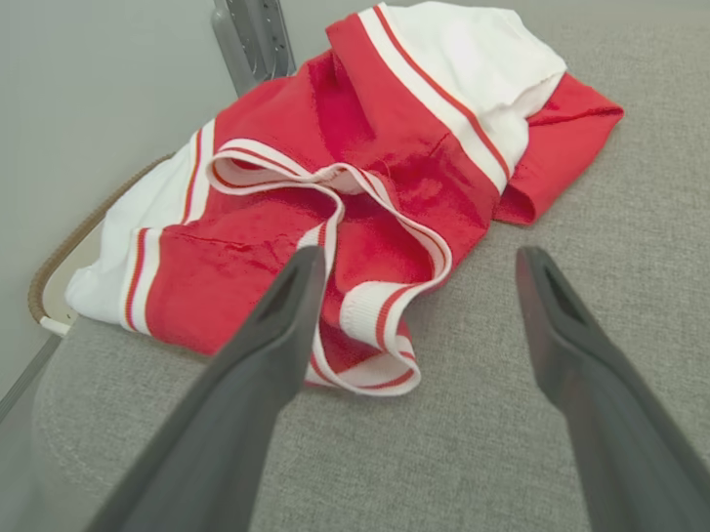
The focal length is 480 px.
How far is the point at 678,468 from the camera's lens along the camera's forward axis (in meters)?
0.058

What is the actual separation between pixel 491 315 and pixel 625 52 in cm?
24.7

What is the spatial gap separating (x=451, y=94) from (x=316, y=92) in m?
0.082

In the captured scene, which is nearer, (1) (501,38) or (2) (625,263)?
(2) (625,263)

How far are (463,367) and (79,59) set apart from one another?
58.7 cm

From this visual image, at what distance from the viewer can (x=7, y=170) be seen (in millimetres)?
510

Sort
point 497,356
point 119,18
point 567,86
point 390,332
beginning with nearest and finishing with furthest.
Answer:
point 390,332 → point 497,356 → point 567,86 → point 119,18

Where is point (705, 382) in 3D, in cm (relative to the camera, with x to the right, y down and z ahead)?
(13.4, 4.5, 17.0)

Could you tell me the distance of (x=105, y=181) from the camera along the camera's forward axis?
634mm

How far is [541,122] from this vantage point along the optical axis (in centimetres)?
25.5

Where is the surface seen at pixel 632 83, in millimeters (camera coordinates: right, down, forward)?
(181, -119, 286)

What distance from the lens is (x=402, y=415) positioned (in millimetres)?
187

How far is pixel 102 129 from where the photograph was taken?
0.613m

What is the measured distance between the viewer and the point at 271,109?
245 mm

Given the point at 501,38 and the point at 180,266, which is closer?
the point at 180,266

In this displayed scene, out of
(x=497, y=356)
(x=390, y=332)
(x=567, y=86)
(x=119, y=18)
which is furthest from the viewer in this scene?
(x=119, y=18)

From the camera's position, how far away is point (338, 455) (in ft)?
0.606

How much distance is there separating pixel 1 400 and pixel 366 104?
54.9 cm

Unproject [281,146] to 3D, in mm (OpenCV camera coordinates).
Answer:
(-34, -56, 224)

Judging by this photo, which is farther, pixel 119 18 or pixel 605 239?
pixel 119 18

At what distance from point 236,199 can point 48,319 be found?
39.8cm

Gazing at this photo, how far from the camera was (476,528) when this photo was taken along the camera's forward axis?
6.49 inches

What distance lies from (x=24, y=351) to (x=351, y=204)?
1.729ft
